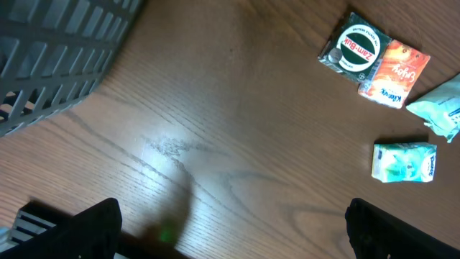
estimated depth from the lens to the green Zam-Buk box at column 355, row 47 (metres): 0.288
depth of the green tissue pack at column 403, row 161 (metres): 0.319
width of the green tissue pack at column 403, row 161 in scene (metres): 0.052
